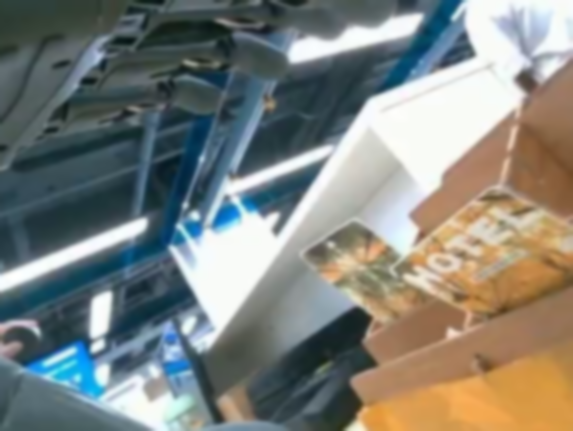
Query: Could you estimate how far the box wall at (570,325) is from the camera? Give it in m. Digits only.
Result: 0.134
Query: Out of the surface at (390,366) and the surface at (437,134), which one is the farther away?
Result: surface at (437,134)
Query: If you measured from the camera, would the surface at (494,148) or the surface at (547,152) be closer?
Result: surface at (547,152)
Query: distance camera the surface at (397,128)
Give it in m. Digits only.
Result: 0.436
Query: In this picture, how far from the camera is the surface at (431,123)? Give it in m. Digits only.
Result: 0.453
